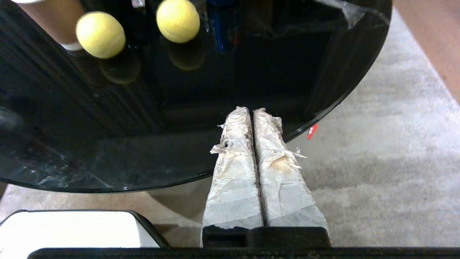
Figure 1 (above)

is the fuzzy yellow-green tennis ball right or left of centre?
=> left
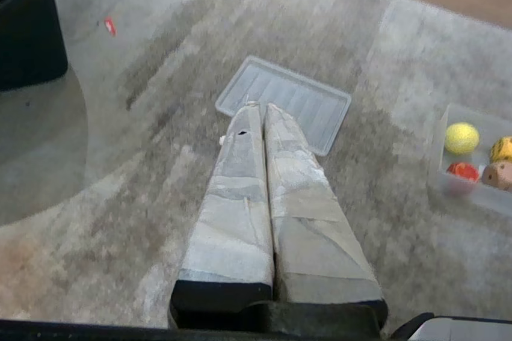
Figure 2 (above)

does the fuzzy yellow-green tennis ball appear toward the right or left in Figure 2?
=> right
